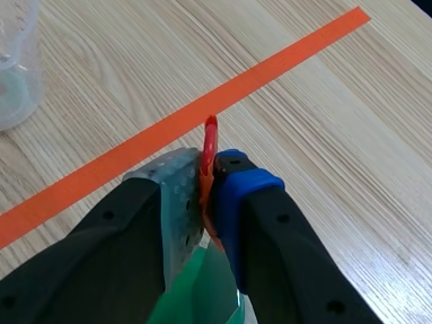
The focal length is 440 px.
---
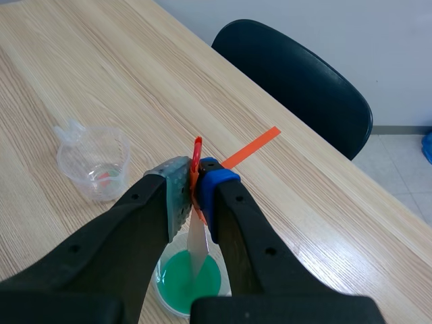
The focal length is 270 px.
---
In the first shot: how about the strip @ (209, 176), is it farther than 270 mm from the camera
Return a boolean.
false

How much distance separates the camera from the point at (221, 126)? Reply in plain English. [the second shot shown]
It's roughly 528 mm from the lens.

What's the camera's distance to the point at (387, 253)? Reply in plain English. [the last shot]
Maybe 438 mm.

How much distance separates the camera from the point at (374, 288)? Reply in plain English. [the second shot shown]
404 mm, roughly.

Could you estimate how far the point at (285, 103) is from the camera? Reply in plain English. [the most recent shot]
The camera is 612 mm from the point at (285, 103).

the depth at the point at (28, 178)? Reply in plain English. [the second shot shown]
It's roughly 408 mm from the lens.

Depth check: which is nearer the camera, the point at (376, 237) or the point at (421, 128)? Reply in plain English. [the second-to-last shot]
The point at (376, 237) is closer.

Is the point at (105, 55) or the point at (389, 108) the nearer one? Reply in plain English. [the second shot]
Going with the point at (105, 55).

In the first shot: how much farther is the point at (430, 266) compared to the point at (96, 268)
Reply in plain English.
Looks like 236 mm.

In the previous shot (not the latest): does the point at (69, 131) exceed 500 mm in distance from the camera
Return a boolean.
false

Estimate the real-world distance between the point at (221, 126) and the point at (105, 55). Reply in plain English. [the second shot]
Estimated: 315 mm.

